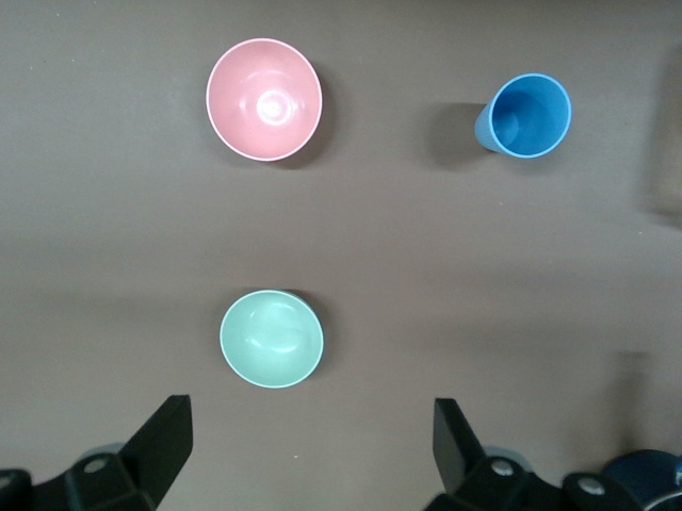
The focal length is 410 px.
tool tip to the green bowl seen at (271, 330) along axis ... 16 inches
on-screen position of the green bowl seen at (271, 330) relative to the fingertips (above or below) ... Above
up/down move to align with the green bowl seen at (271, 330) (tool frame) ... 4 inches down
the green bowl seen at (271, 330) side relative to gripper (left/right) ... Left
